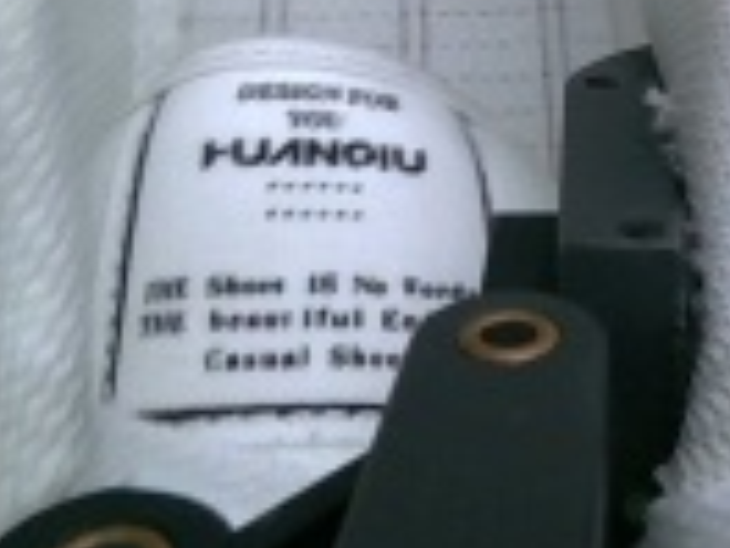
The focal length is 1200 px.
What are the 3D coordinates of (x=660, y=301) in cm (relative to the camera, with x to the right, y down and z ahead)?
(2.0, 0.2, 7.9)

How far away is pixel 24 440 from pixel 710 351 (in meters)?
0.053

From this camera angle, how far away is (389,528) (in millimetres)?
61

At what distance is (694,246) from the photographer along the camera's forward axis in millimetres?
84

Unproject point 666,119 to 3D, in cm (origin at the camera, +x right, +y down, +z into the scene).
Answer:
(2.4, -1.2, 9.2)

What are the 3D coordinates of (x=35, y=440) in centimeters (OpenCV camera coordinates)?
(-2.4, 1.2, 10.1)

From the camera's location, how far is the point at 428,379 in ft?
0.232

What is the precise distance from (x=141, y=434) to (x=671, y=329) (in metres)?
0.045

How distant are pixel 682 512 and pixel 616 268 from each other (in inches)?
0.69

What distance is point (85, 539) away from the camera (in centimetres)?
6.5

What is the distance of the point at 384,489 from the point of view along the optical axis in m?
0.063

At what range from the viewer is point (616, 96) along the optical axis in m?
0.097

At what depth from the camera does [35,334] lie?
4.01 inches

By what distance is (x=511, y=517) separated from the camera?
60mm

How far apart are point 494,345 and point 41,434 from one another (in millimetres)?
42

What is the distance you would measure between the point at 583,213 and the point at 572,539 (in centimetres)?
2.9

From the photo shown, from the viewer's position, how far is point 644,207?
82 mm
